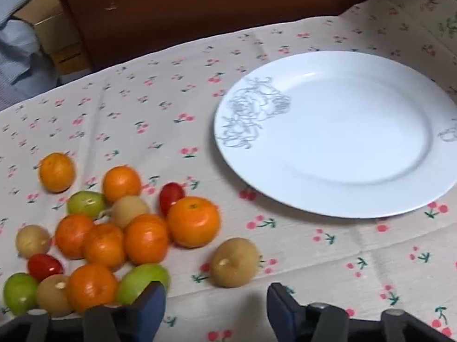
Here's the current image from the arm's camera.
Input: Which way, right or left, should you tell someone standing behind the camera and facing the same way to turn so the green fruit located at (142,272) is straight ahead?
Output: Left.
Input: If the arm reached for the image centre instead of the green fruit located at (142,272), which way would it need to shift to reach the green fruit located at (142,272), left or right?
Output: Left.
